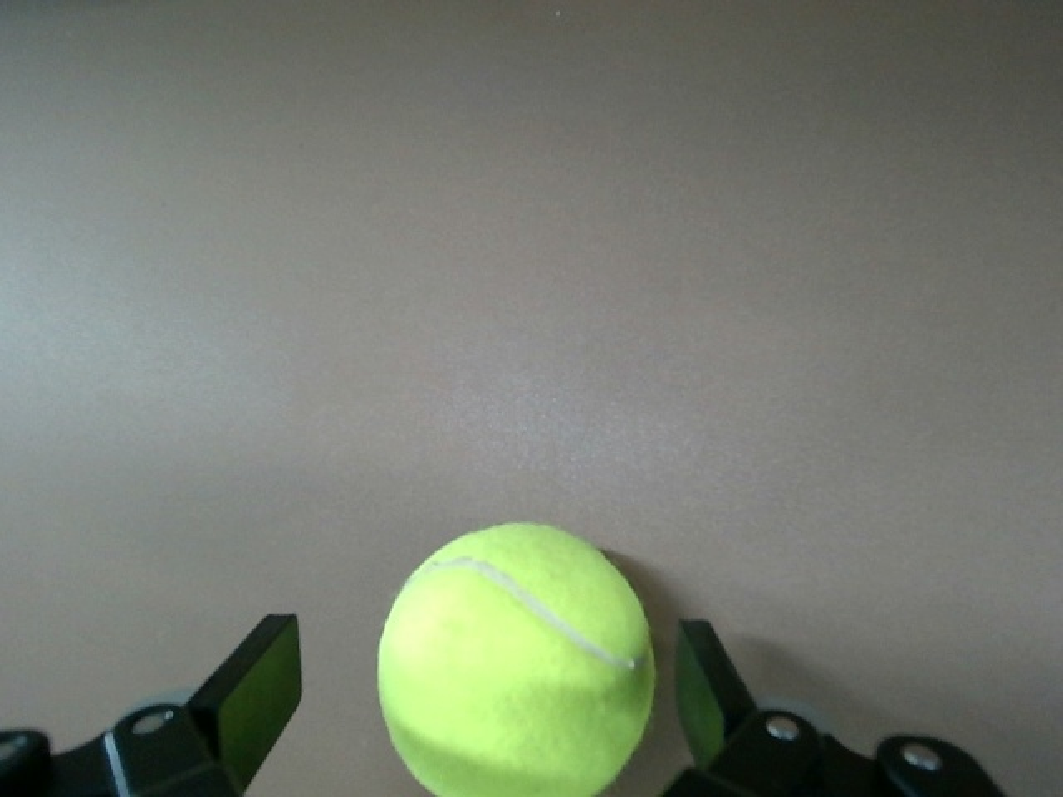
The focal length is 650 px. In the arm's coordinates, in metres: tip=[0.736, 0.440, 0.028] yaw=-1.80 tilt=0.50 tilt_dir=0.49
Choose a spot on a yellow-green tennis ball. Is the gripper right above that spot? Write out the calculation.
Yellow-green tennis ball: at (515, 663)
Spot straight below the gripper: (493, 635)
Gap right in the picture ≈ 0.013 m
Gap up in the picture ≈ -0.004 m
Picture right, in the arm's axes = (cos(yaw), sin(yaw)) = (cos(-1.80), sin(-1.80)) = (-0.227, -0.974)
Picture up, in the arm's axes = (-sin(yaw), cos(yaw)) = (0.974, -0.227)
Move = gap right * picture right + gap up * picture up = 0.013 * (-0.227, -0.974) + (-0.004) * (0.974, -0.227) = (-0.007, -0.012) m
Goal = tip + move = (0.736, 0.440) + (-0.007, -0.012) = (0.729, 0.428) m
Distance to move = sqrt((-0.007)^2 + (-0.012)^2) = 0.014 m
Lined up (within 0.02 m)? 0.014 < 0.02, so yes
